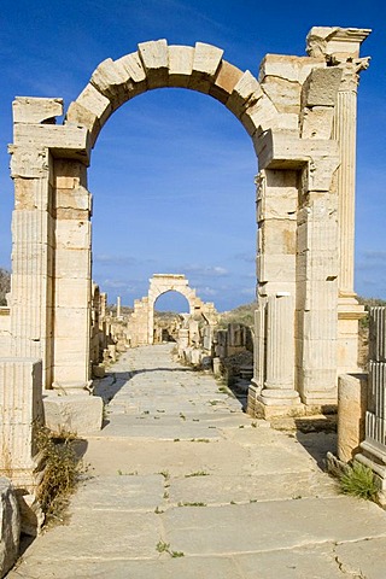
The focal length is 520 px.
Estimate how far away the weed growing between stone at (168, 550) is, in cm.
369.0
